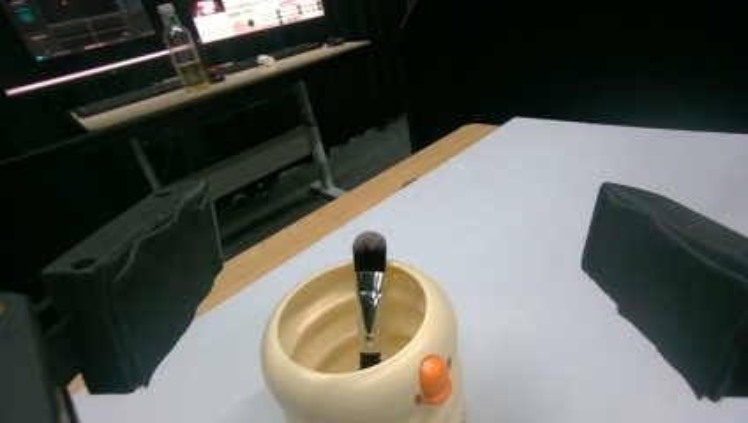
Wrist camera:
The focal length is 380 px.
Horizontal move in the image needed to bring the orange knob @ [433, 379] to the bottle @ [186, 55]: left.
the orange knob @ [433, 379] is the destination; in depth from the camera, the bottle @ [186, 55] goes closer
The bottle @ [186, 55] is the target; the vertical direction the orange knob @ [433, 379] needs to travel in the image is up.
